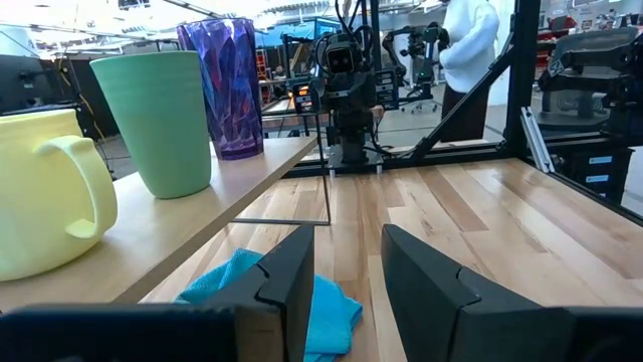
how do i move the hand so it points straight at the green cup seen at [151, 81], left/right and up/down
Left 14.7 cm, up 4.4 cm.

Estimate how much forward motion is left before the fingertips draw even with the purple tumbler.
Around 30.3 cm.

Report the depth value at the green cup.
Around 25.4 cm.

Is the yellow mug beyond where the jaws end up after a 10 cm advance along their pointing direction? True or false?
False.

The gripper should point straight at the purple tumbler. How far must it move in each in-plane direction?
Left 12.9 cm, up 8.5 cm.

